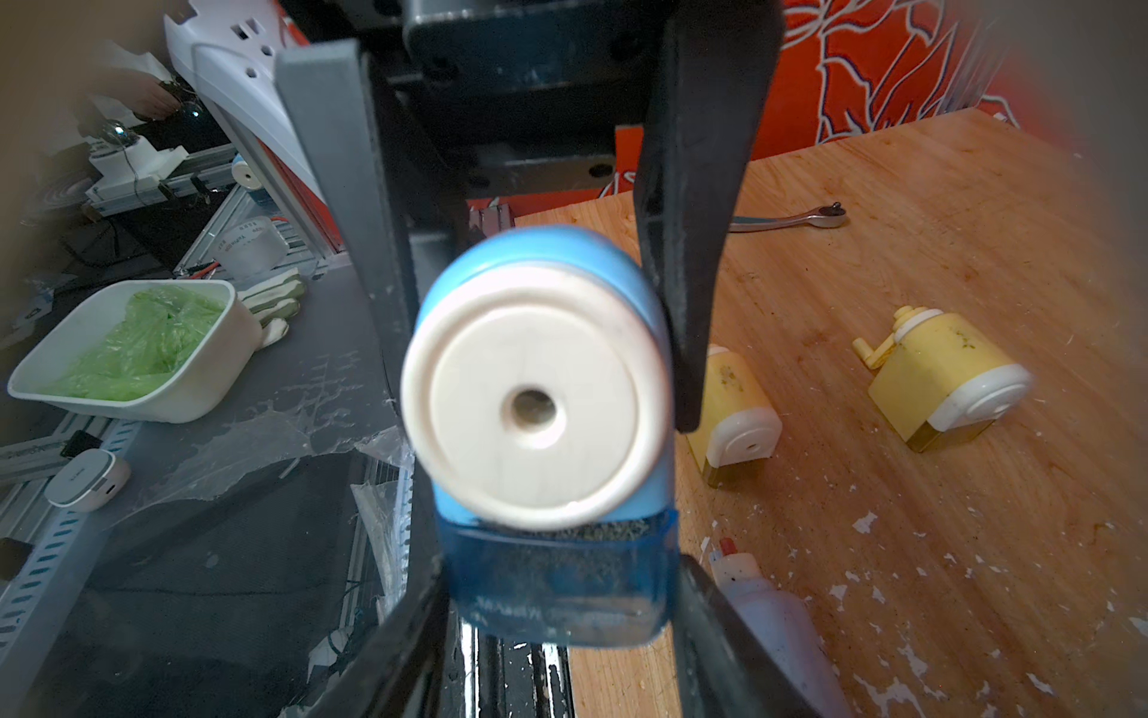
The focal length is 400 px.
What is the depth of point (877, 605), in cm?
26.5
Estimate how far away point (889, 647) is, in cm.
25.1
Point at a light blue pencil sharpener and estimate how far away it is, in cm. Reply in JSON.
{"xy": [536, 372], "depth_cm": 6.8}
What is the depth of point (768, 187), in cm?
56.8
